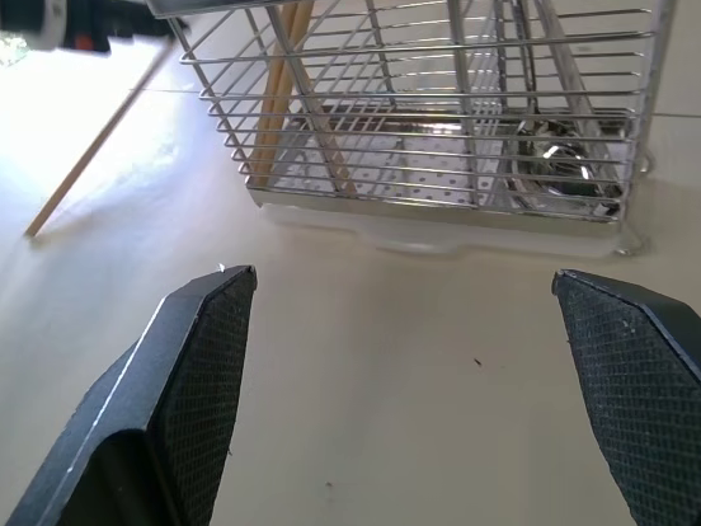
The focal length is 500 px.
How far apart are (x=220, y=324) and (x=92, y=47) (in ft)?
1.08

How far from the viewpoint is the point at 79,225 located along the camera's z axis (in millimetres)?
369

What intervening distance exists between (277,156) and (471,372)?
0.17 meters

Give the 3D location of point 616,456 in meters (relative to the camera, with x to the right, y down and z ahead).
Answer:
(0.041, 0.030, 0.080)

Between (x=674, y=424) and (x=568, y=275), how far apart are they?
3.8 centimetres

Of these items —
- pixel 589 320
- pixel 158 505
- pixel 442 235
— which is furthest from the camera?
pixel 442 235

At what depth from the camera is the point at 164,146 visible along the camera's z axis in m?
0.42

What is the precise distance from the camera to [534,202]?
0.24 meters

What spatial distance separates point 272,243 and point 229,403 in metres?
0.22

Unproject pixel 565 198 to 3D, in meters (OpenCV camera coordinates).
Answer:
(0.099, -0.030, 0.235)

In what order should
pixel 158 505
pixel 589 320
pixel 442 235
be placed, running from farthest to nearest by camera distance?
pixel 442 235 > pixel 589 320 > pixel 158 505

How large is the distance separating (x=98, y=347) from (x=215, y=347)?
9.45 inches

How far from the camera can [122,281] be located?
1.022ft

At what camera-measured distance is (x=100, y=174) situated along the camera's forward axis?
0.41 meters

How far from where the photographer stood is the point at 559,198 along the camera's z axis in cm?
24.1

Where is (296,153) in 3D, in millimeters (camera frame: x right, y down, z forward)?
(-33, -68, 308)

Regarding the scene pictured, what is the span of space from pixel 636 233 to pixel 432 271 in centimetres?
9.4

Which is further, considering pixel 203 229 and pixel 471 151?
pixel 203 229

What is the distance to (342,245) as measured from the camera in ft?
0.92

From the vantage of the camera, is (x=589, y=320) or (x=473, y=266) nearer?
(x=589, y=320)

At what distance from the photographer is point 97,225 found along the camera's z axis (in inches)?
14.28

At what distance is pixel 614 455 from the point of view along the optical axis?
81 millimetres

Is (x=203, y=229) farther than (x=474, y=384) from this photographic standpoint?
Yes
